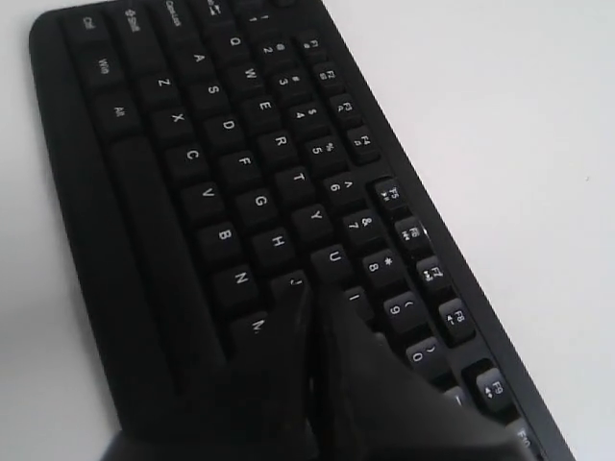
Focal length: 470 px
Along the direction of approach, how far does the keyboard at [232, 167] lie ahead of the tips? About 0.092 metres
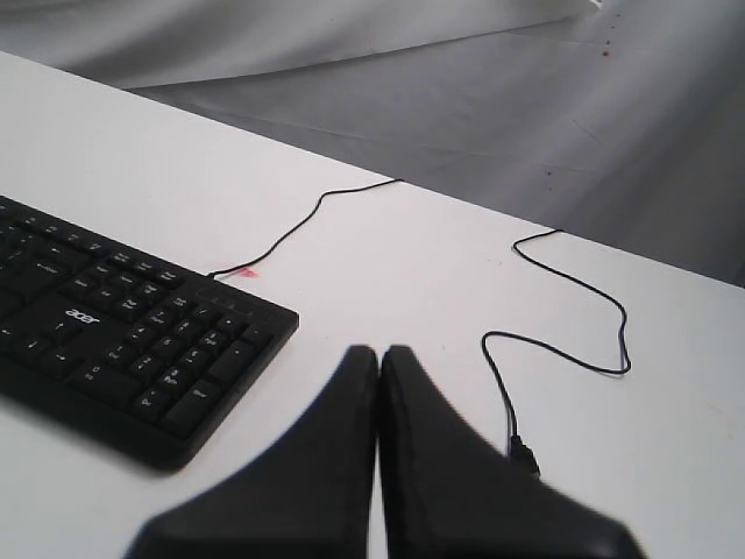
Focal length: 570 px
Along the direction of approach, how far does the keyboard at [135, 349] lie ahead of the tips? About 0.202 metres
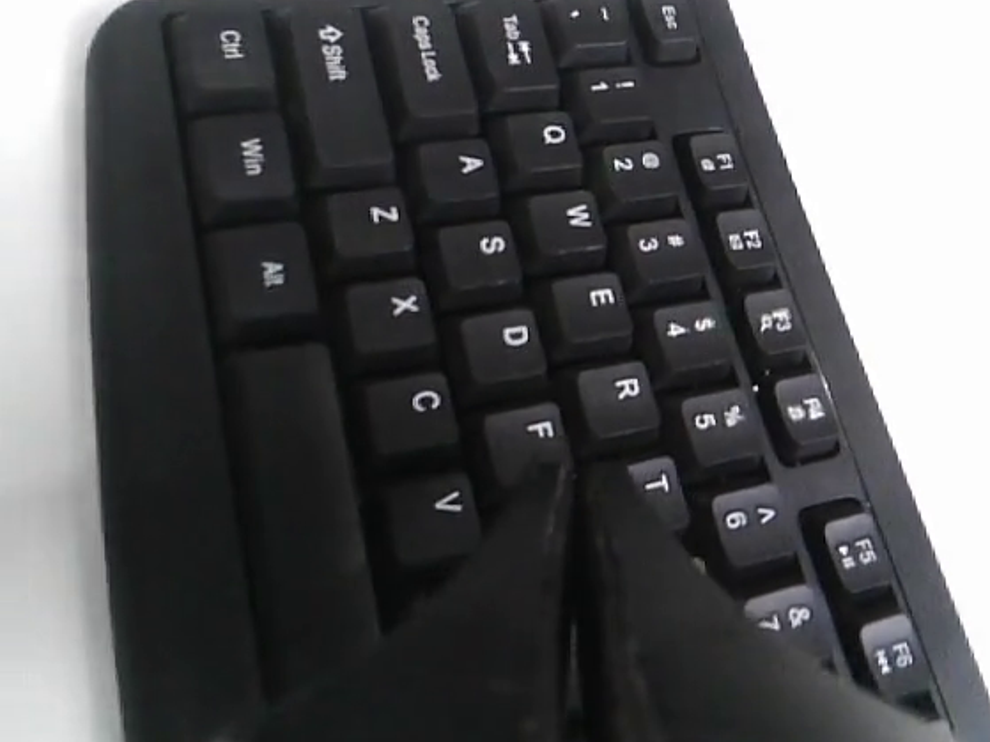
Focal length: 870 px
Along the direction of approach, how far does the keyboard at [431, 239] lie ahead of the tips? About 0.063 metres
